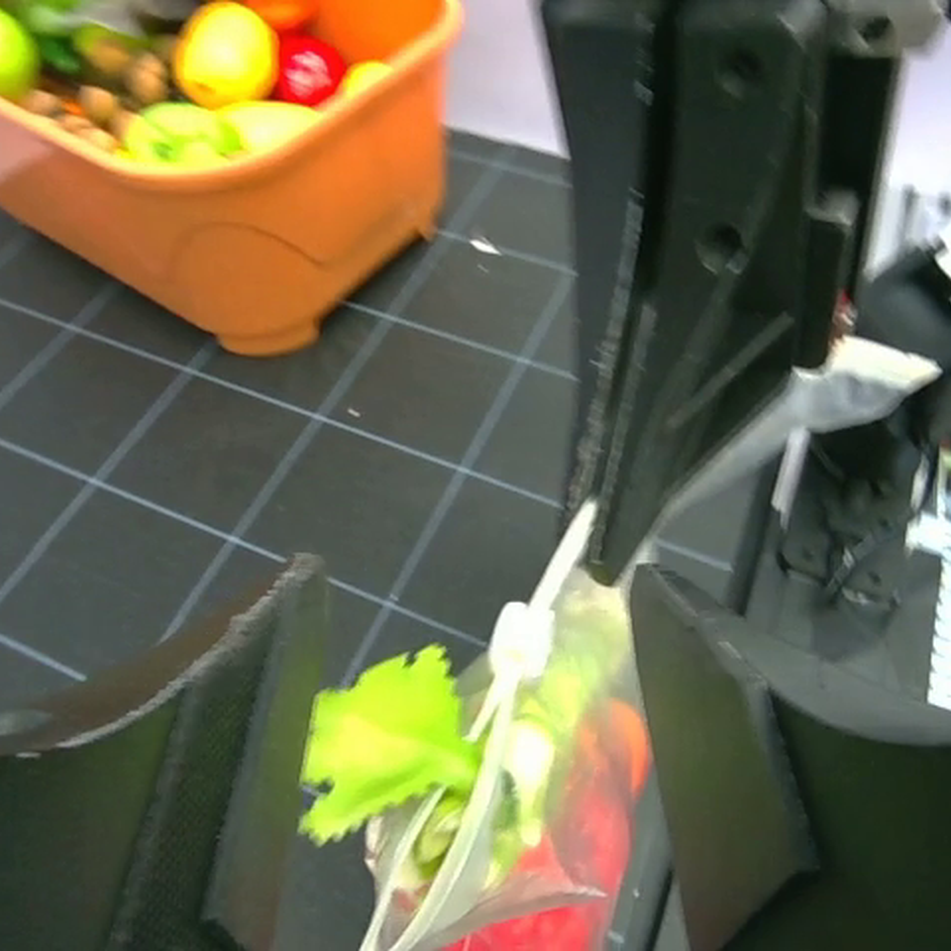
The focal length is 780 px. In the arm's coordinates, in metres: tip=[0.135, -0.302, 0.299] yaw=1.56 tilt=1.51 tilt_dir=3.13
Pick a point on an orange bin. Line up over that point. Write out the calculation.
Orange bin: pixel (248, 246)
Spot straight below the gripper: (495, 857)
Error right in the image ≈ -0.144 m
Error up in the image ≈ 0.317 m
Image right, in the arm's axes = (cos(yaw), sin(yaw)) = (cos(1.56), sin(1.56)) = (0.011, 1.000)
Image up, in the arm's axes = (-sin(yaw), cos(yaw)) = (-1.000, 0.011)
Move = error right × image right + error up × image up = -0.144 × (0.011, 1.000) + 0.317 × (-1.000, 0.011) = (-0.319, -0.141) m
Goal = tip + move = (0.135, -0.302) + (-0.319, -0.141) = (-0.184, -0.443) m
Distance to move = √((-0.319)² + (-0.141)²) = 0.349 m
Lined up to begin with (within 0.02 m)? 0.349 ≥ 0.02, so no
